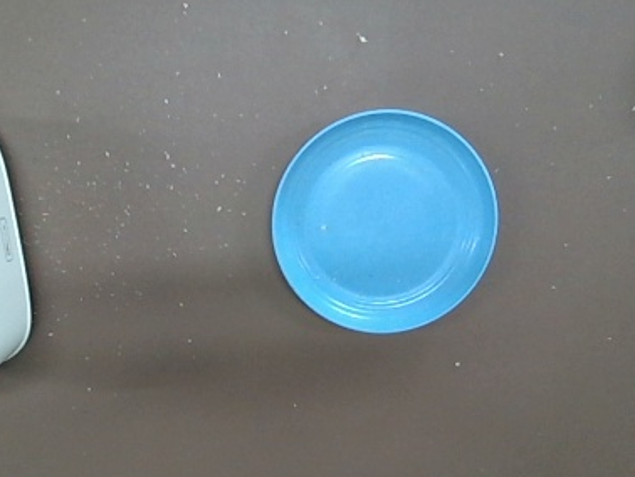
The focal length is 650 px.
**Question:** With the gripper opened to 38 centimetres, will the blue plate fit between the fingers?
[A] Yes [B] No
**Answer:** A

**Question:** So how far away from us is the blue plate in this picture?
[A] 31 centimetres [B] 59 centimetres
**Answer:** B

